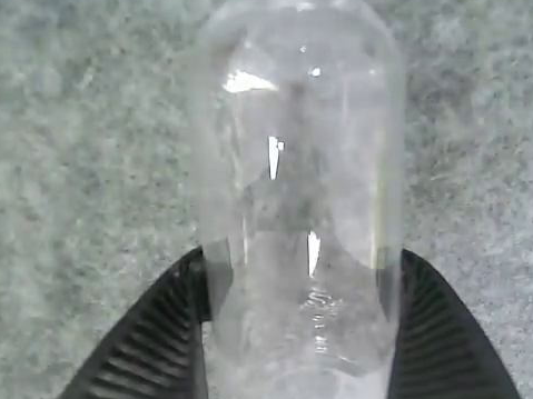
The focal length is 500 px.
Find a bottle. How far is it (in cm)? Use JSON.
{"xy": [298, 80], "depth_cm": 11.5}
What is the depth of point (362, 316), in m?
0.13
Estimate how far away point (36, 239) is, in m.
0.13
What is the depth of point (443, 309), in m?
0.10
